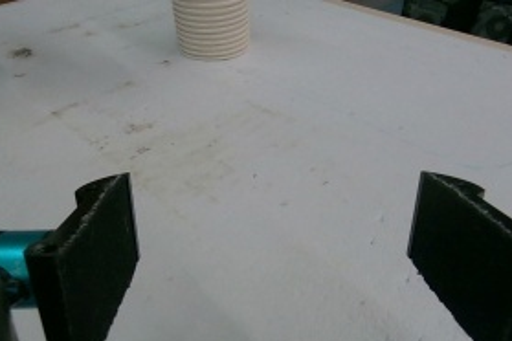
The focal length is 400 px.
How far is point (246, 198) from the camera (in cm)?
24.0
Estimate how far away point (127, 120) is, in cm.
30.9
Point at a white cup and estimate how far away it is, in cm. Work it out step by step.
Position in the image: (211, 21)
Endpoints: (177, 30), (248, 30)
Span in pixels = 248 - 177 = 71 px
Real span ≈ 6.8 cm
Distance = focal length × real span / span in pixels = 400 × 6.8 / 71 = 38.3 cm
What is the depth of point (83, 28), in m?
0.454
